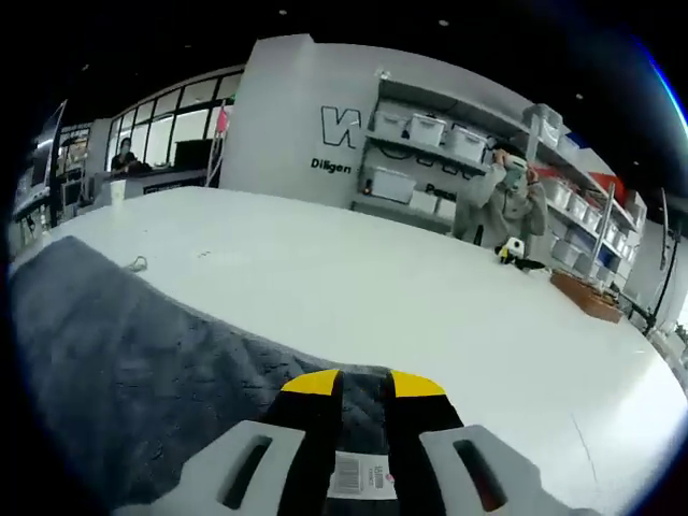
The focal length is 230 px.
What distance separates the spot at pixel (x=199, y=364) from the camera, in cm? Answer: 12.3
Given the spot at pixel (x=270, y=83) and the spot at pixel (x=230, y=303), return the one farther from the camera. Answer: spot at pixel (x=270, y=83)
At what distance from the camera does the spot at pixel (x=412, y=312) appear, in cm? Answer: 27.0
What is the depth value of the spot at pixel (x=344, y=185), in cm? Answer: 237.8
